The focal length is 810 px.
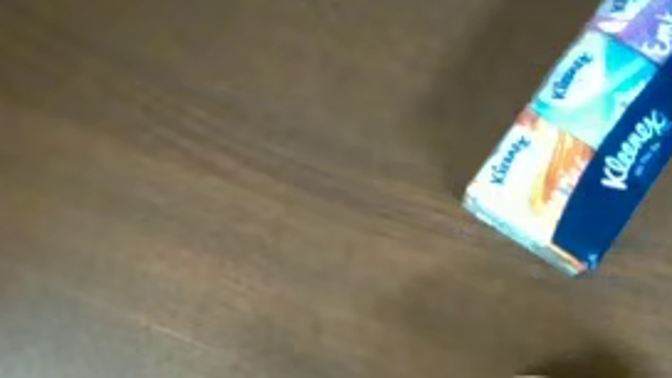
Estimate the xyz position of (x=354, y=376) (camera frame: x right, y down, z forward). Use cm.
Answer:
(1.0, 10.6, 45.0)

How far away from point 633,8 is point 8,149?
376 millimetres

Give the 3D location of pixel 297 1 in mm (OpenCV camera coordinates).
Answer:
(-25, -116, 502)

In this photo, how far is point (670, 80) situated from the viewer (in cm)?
40.4

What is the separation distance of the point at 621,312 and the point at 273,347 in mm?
193

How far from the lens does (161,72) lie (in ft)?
1.645

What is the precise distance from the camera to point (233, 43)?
500 millimetres

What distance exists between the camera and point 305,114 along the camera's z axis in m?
0.485

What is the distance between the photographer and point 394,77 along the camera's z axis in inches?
19.06

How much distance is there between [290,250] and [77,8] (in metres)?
0.214

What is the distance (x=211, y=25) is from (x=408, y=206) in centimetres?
16.9

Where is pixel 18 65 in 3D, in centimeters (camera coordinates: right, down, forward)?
(-20.7, -8.0, 51.4)

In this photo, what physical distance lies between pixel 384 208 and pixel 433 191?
1.18 inches

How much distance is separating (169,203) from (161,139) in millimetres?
41

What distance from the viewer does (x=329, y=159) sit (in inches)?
18.82

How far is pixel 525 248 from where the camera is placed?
45.4 centimetres

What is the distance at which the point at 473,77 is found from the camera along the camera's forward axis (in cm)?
47.9

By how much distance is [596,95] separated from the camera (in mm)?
406
